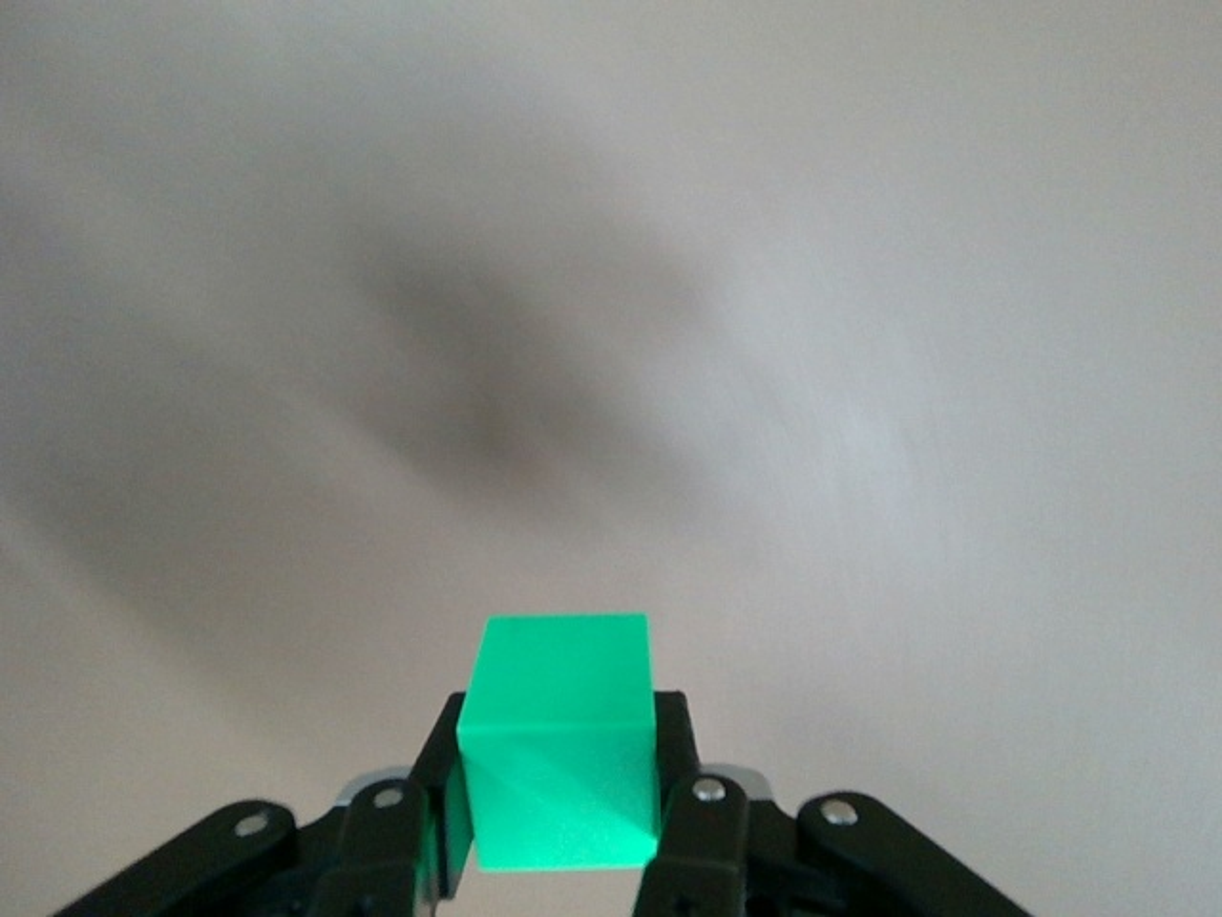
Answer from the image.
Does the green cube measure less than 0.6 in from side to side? No.
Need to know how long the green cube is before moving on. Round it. Around 2 in.
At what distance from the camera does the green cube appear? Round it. Around 5 in.
